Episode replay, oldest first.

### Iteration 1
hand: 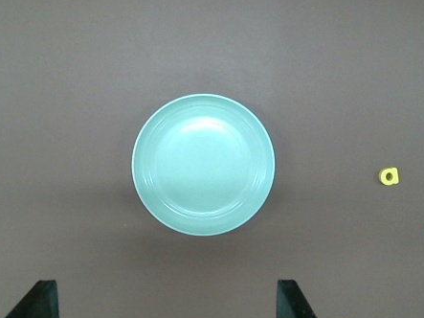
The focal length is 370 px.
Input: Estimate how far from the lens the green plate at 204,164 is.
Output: 0.533 metres

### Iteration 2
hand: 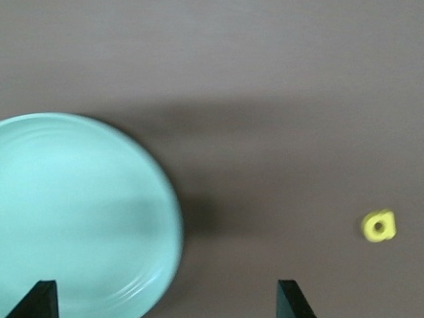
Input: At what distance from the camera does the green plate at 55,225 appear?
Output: 0.315 metres
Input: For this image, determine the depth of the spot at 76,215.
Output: 0.315 metres
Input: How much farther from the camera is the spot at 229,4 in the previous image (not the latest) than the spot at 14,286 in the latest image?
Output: 0.201 metres

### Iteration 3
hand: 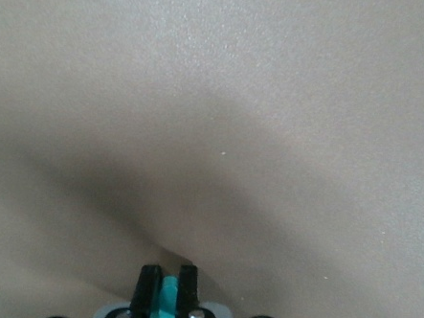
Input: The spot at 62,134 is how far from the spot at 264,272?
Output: 0.104 metres
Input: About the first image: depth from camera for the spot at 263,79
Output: 0.533 metres

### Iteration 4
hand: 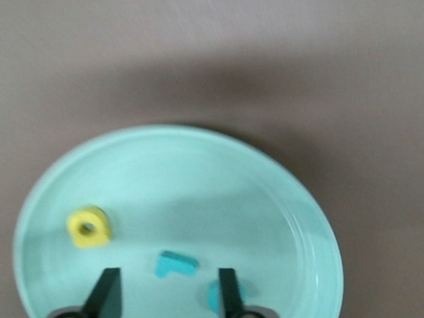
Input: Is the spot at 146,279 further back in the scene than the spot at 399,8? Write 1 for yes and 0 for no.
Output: 1
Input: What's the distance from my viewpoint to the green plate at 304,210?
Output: 0.207 metres
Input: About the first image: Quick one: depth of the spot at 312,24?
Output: 0.528 metres

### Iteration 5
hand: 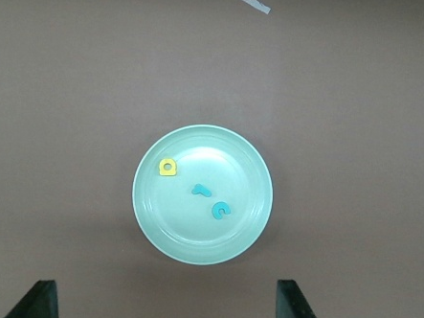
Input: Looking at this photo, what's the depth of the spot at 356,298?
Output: 0.561 metres
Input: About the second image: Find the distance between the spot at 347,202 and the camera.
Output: 0.333 metres
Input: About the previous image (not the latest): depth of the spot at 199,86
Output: 0.212 metres
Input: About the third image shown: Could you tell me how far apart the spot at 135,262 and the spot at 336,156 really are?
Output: 0.096 metres
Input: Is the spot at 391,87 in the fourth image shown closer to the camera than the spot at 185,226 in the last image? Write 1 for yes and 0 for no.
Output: 1
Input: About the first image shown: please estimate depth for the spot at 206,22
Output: 0.521 metres
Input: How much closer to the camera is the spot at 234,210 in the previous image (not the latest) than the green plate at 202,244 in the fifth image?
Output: 0.313 metres
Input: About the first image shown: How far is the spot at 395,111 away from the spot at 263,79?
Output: 0.197 metres
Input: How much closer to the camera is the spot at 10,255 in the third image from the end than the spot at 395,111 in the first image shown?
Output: 0.394 metres
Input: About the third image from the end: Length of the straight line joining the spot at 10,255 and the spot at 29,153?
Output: 0.045 metres
